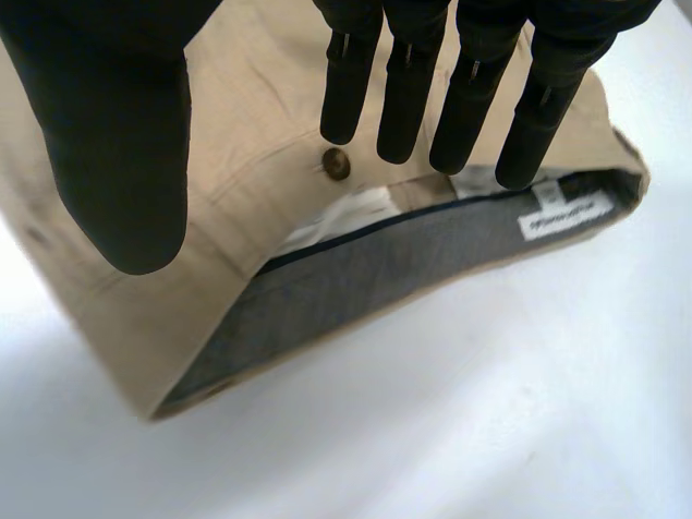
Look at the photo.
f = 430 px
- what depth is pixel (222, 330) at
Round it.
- 19 cm.
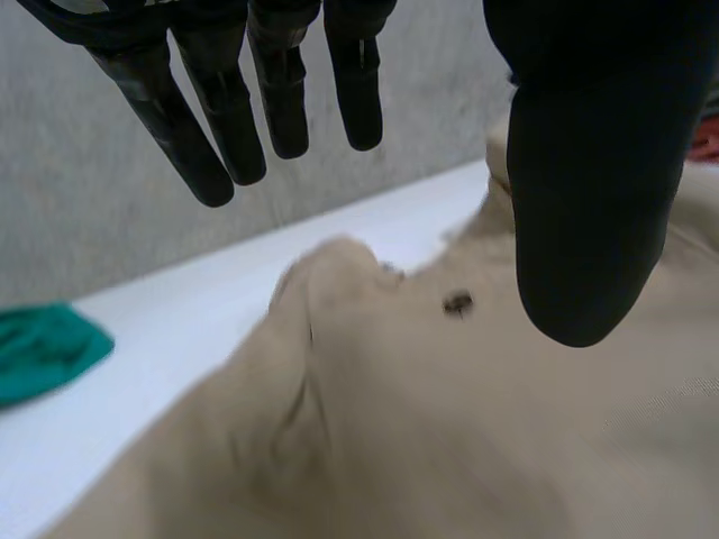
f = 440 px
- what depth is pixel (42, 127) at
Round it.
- 57 cm.
